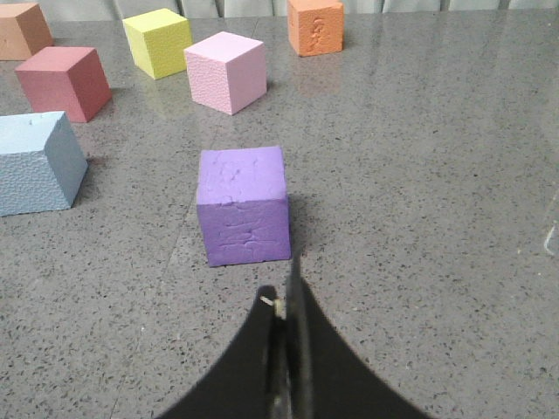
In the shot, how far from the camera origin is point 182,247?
321mm

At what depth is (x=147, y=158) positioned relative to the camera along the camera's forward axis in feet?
1.35

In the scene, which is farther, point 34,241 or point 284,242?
point 34,241

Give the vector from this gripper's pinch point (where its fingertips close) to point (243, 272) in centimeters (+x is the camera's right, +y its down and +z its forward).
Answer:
(-2.6, 1.9, 18.3)

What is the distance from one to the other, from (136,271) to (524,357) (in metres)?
0.25

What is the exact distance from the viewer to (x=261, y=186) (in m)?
0.28

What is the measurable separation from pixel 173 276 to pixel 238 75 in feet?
0.77

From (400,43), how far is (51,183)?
465 mm

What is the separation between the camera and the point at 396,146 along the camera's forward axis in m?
0.40

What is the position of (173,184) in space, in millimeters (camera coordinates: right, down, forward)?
(-91, -13, 379)

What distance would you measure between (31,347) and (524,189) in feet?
1.22

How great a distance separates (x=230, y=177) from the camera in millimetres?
286

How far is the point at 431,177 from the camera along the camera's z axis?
36.5 centimetres

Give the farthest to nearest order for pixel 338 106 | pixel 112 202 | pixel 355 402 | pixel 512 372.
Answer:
1. pixel 338 106
2. pixel 112 202
3. pixel 512 372
4. pixel 355 402

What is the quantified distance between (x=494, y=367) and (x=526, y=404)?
23 millimetres

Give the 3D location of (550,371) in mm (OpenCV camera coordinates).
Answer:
(149, 94, 236)

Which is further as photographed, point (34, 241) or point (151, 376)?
point (34, 241)

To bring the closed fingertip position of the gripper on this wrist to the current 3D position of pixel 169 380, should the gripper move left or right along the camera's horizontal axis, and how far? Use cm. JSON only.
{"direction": "left", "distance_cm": 6.4}

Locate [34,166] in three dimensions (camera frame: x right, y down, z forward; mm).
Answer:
(-186, -25, 333)

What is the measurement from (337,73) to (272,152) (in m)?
0.26

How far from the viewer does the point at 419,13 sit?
66.5 cm

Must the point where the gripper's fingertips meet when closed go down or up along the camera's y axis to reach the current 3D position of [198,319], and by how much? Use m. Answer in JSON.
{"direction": "down", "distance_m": 0.044}

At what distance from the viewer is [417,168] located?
1.237 ft

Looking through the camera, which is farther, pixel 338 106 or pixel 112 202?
pixel 338 106

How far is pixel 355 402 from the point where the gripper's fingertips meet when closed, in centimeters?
5.3

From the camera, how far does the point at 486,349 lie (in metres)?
0.25

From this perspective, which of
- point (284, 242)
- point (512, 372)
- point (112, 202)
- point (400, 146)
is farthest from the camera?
point (400, 146)
